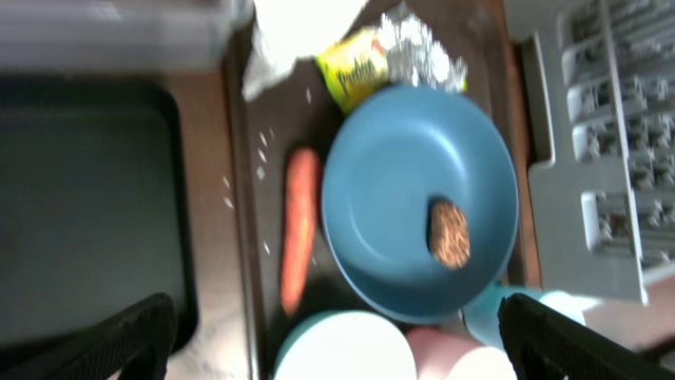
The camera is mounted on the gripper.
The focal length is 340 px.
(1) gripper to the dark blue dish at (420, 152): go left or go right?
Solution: right
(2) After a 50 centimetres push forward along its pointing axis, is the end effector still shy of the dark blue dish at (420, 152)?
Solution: no
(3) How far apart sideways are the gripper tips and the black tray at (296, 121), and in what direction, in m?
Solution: left 0.038 metres
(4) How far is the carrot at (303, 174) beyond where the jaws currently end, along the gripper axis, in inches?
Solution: 7.3 inches
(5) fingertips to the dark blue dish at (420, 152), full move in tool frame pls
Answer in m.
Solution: right 0.081 metres, down 0.046 metres, forward 0.257 metres
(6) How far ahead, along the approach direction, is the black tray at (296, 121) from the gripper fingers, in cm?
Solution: 22.8 centimetres
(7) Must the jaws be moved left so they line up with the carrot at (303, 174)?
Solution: yes
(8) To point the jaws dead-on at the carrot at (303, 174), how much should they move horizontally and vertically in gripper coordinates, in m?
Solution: left 0.030 metres, down 0.040 metres
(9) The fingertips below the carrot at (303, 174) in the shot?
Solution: yes
